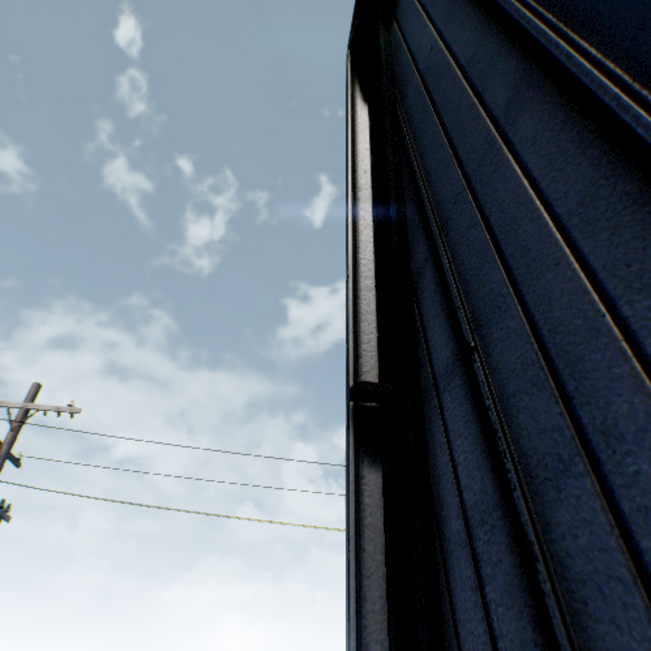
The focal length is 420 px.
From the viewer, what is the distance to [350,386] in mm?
3597

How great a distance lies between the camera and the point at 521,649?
6.07 feet

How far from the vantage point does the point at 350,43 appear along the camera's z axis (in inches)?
219

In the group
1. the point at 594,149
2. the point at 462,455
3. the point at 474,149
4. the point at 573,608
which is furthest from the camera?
the point at 474,149

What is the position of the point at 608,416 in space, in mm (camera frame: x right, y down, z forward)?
(972, 313, 1549)

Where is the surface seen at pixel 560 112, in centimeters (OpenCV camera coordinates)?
(104, -96, 194)

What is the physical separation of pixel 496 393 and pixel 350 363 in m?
1.63

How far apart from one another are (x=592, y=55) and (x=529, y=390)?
1.43 metres

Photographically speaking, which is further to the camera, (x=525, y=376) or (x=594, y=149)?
(x=525, y=376)

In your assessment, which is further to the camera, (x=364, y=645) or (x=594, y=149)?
(x=364, y=645)

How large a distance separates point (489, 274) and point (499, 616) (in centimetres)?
164

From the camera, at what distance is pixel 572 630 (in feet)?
5.29

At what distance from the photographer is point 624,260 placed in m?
1.55

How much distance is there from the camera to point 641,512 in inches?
55.2

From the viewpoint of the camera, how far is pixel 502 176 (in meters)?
2.34

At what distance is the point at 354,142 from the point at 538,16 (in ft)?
9.55

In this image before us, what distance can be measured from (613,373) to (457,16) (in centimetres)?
297

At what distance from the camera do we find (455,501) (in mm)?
2469

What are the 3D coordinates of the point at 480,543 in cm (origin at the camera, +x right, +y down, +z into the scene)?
(76, 109, 220)

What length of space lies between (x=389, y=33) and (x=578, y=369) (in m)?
5.03

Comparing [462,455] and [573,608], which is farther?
[462,455]

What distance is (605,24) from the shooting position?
5.69 ft

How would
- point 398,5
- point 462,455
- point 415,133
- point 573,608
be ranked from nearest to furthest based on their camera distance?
point 573,608, point 462,455, point 415,133, point 398,5
